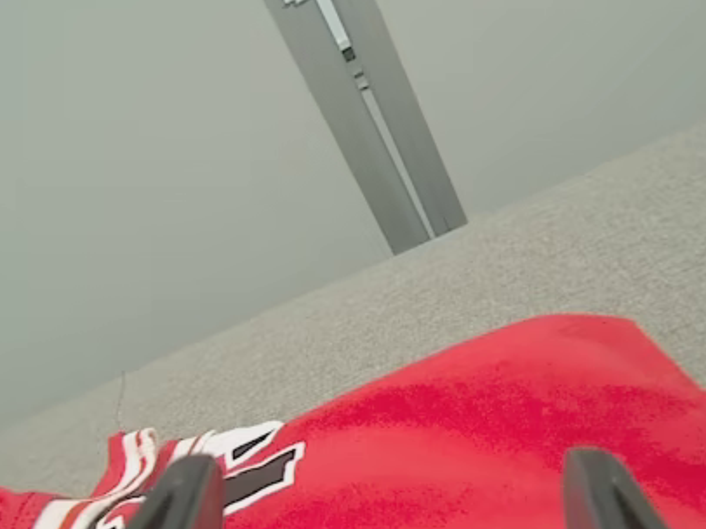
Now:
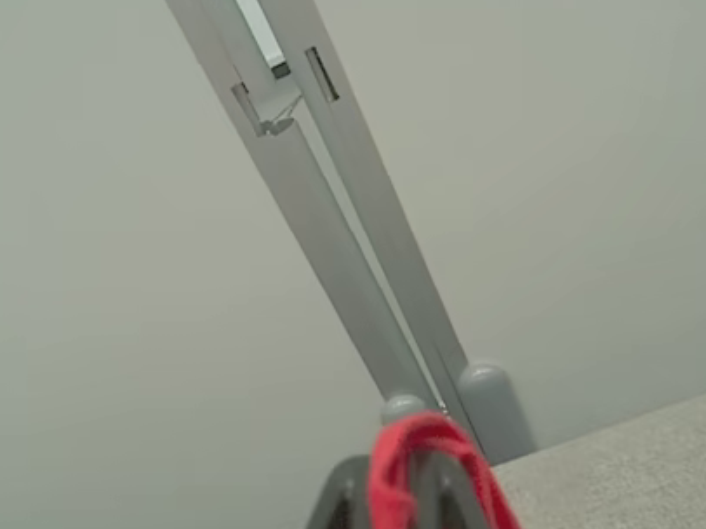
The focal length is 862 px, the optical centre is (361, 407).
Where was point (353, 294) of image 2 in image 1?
[366, 154]
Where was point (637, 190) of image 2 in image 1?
[604, 48]
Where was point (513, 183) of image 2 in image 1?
[498, 45]
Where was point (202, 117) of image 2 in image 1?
out of view
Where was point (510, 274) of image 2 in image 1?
[499, 130]
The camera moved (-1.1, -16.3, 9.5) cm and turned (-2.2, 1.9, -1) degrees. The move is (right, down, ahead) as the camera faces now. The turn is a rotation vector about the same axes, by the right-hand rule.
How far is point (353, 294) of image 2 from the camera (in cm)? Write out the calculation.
Same point in image 1: (366, 154)
Lens distortion: small
With the camera's turn undone = (366, 154) rotated by (2.2, -1.9, 1) degrees = (342, 117)
Shift in y = 117 - 294 = -177 px
Pixels from centre = 117 - 407 = -290 px
Depth = (focal length * move down - pixels from centre * move ahead) / shift = (862 * (-16.3) - (-290) * 9.5) / (-177) = (-14050.6 - (-2755)) / (-177) = -11295.6 / (-177) = 63.8 cm
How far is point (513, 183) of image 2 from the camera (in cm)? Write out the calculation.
Same point in image 1: (498, 45)
Lens distortion: small
With the camera's turn undone = (498, 45) rotated by (2.2, -1.9, 1) degrees = (478, 10)
Shift in y = 10 - 183 = -173 px
Pixels from centre = 10 - 407 = -397 px
Depth = (focal length * move down - pixels from centre * move ahead) / shift = (862 * (-16.3) - (-397) * 9.5) / (-173) = (-14050.6 - (-3771.5)) / (-173) = -10279.1 / (-173) = 59.4 cm
